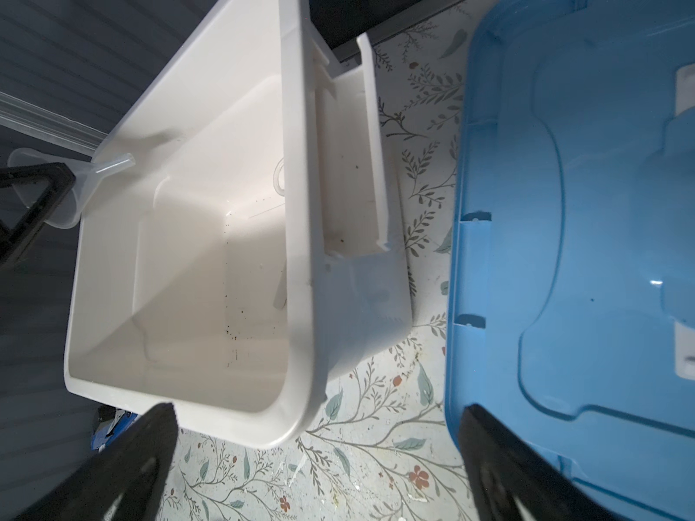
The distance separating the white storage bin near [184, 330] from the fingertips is 32.9 cm.
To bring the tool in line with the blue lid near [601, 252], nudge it right.
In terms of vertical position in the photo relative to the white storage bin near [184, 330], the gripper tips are further down.
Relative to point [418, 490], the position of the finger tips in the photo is higher.
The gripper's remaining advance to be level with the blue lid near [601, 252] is 9.9 cm.
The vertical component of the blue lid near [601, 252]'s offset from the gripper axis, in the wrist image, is 0.7 cm up.
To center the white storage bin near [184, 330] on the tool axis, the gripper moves 16.7 cm left and 16.2 cm down.
